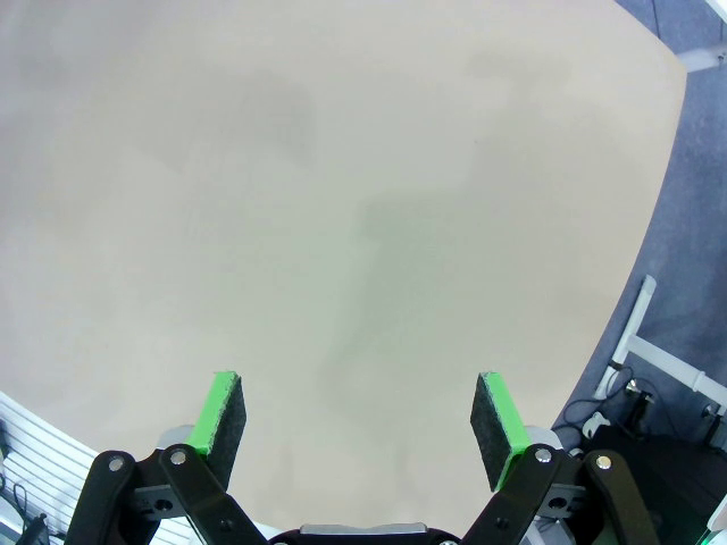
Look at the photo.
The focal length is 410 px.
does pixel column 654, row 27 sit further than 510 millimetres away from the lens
yes
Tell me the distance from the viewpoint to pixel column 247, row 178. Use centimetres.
It's about 29.6 centimetres away.
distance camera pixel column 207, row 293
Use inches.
12.2 inches or so.
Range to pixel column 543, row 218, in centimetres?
Roughly 33.2 centimetres from the viewpoint.
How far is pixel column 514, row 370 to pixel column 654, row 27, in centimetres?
Roughly 156.4 centimetres in a straight line.
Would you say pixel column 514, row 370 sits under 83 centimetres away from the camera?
yes
